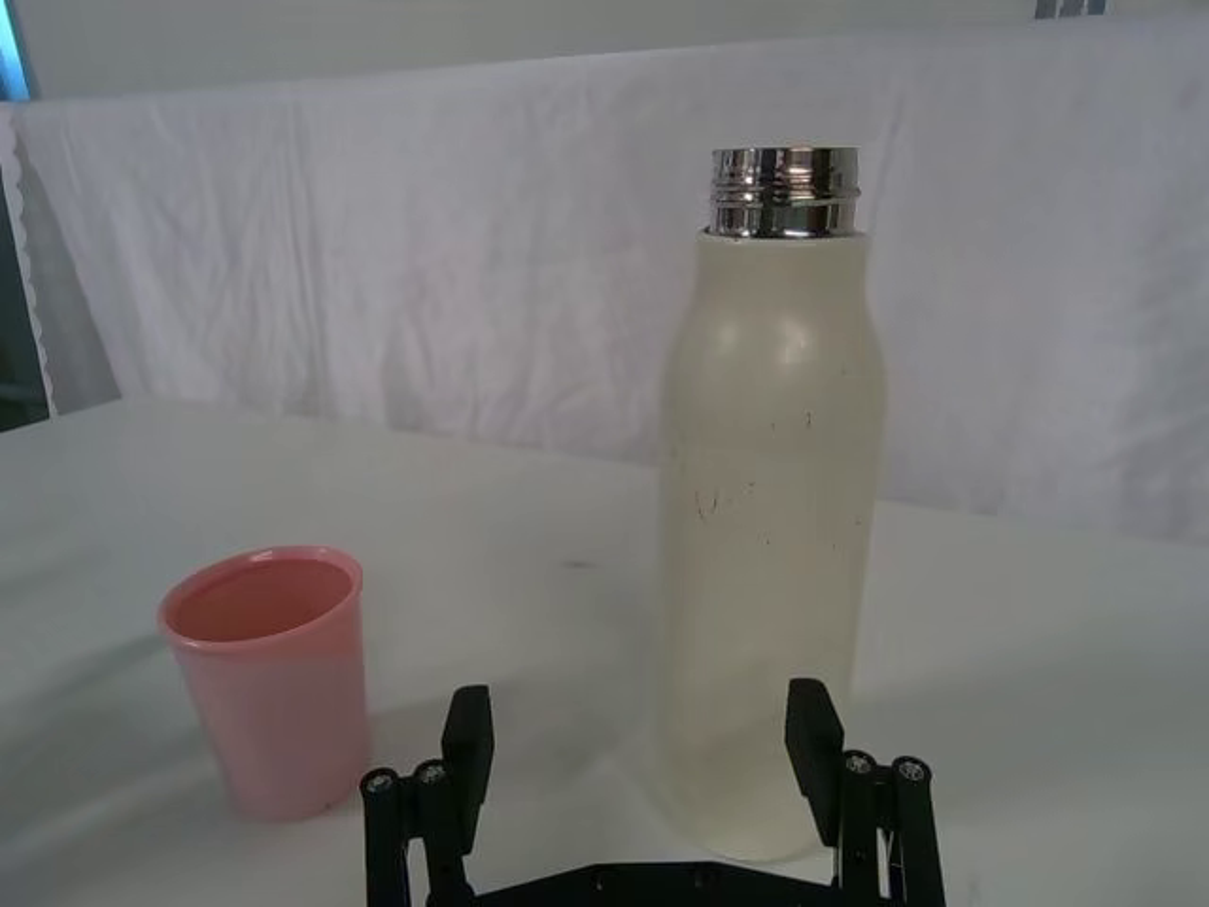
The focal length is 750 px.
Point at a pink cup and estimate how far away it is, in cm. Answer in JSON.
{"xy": [278, 673], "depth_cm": 24.3}
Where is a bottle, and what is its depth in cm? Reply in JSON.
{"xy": [771, 511], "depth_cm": 21.0}
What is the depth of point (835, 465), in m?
0.208
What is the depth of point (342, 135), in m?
0.671
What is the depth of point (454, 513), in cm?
52.5
